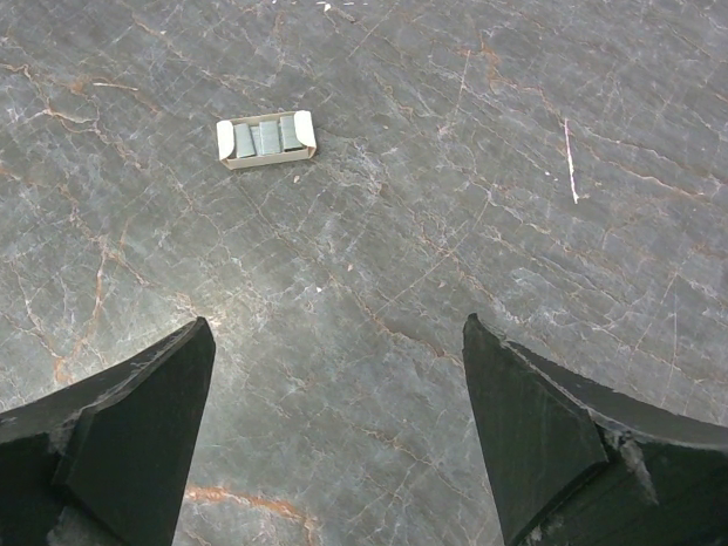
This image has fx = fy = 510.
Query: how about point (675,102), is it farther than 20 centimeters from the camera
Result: yes
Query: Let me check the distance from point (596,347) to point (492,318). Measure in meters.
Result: 0.063
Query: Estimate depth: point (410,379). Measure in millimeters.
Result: 294
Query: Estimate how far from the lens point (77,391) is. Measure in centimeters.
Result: 8.9
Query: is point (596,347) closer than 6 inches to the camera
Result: no
